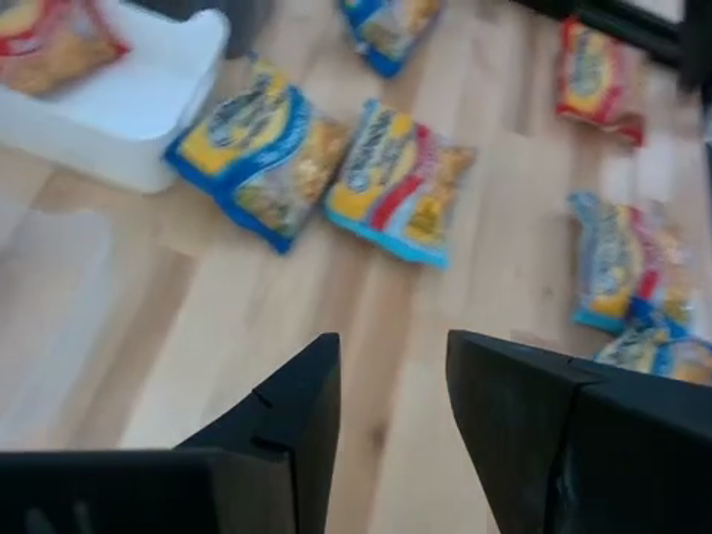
Which side of the beef packet seen at [392, 198] is the blue Maruchan noodle packet seen at [260, 155] on, left or right?
left
In image terms, which way, left or right, should the gripper shift to go from the blue Maruchan noodle packet seen at [260, 155] over to the beef packet seen at [392, 198]?
right
